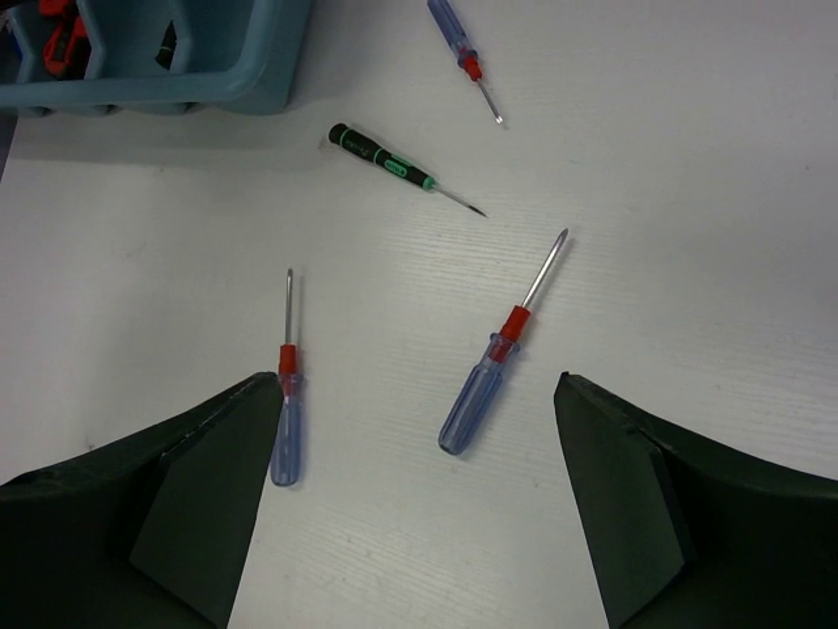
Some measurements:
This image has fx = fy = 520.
| fingertips to the blue screwdriver at [458, 46] | 31.1 cm |
| the blue-handled screwdriver at [290, 433] z distance from camera | 37.7 cm |
| fingertip-to-teal plastic compartment tray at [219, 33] distance | 44.2 cm |
| left/right shift for the blue-handled screwdriver at [290, 433] | left by 9.2 cm |
